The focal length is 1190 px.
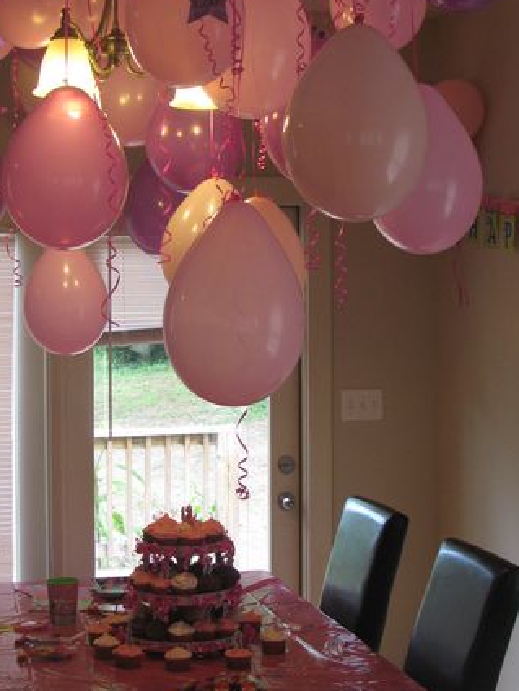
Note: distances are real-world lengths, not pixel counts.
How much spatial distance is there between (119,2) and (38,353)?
1.70m

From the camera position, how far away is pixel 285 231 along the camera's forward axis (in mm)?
2263

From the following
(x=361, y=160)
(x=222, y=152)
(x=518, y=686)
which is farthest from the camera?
(x=518, y=686)

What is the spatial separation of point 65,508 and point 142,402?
1.44 feet

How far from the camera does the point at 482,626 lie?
8.05 feet

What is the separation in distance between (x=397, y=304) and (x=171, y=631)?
1.98m

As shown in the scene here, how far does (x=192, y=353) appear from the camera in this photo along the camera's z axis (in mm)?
1723

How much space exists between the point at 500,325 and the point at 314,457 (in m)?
0.80

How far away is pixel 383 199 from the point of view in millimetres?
1660

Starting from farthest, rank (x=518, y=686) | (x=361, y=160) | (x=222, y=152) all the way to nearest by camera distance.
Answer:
(x=518, y=686) → (x=222, y=152) → (x=361, y=160)

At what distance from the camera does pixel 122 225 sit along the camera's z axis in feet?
13.1

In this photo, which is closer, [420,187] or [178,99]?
[420,187]

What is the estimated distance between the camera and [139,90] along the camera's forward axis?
2.50 m

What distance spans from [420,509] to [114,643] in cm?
191

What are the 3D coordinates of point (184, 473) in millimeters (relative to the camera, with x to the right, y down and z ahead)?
(-257, 440, 4075)

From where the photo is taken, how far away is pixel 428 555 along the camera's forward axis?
13.9 feet

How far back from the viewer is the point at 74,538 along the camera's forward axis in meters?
3.93

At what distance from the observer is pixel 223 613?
8.60 ft

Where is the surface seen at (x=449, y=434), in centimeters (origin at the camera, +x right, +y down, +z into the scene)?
(67, 31, 418)

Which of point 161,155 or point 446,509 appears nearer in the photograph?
point 161,155

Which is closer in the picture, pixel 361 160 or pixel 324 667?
pixel 361 160

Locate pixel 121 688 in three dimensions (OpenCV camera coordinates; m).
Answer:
(-0.27, 0.67, 2.34)

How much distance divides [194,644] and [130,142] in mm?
1084
